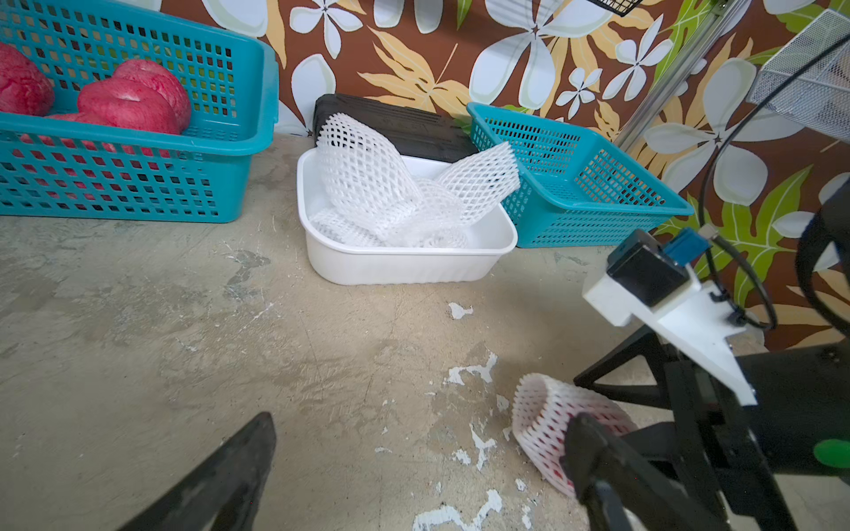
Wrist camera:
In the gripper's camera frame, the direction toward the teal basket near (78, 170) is up.
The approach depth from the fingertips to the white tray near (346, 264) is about 18.1 centimeters.
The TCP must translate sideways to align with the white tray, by 7.0 centimeters left.
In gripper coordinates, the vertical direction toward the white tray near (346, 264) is down.
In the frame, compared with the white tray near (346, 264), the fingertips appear lower.
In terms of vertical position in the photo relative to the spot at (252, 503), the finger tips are further up.
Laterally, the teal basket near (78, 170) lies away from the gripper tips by 26.1 centimeters left.
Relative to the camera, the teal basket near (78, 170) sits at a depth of 22.5 centimeters.
